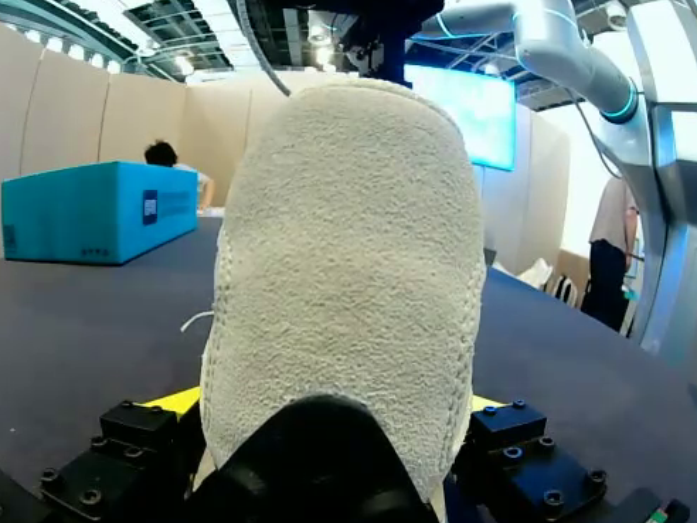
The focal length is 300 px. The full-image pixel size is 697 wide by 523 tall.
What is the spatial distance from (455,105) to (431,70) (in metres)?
0.302

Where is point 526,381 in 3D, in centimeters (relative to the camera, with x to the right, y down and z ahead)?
(12.8, 8.2, 17.3)

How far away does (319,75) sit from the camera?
2.213 metres

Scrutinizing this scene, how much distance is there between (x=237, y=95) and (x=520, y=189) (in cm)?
252.1

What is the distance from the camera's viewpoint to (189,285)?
0.287 metres

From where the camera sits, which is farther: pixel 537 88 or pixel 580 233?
pixel 537 88

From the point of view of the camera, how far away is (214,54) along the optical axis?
3848 mm

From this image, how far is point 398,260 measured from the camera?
0.211 feet

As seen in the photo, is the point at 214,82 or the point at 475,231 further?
the point at 214,82

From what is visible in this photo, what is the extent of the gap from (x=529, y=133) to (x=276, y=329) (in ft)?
9.359

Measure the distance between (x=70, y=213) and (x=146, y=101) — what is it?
7.922 ft

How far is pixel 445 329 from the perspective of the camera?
6.4cm

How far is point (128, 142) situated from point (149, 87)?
53.0 cm

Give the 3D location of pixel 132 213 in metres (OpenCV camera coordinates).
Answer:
(-0.301, -0.072, 0.338)

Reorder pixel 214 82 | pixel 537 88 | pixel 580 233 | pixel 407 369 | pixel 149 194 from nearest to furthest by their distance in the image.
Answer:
pixel 407 369
pixel 149 194
pixel 214 82
pixel 580 233
pixel 537 88

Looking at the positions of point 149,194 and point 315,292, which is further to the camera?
point 149,194

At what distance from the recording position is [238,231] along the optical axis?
0.226 feet

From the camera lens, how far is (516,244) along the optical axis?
232.0cm

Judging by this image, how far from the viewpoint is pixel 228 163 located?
89.57 inches

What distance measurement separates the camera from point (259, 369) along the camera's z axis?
0.059 meters

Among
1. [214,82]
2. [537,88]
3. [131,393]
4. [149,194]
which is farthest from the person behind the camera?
[537,88]

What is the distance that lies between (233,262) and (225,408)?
35 mm

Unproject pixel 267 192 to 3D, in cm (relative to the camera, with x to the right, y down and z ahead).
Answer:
(-1.9, -1.7, 6.8)
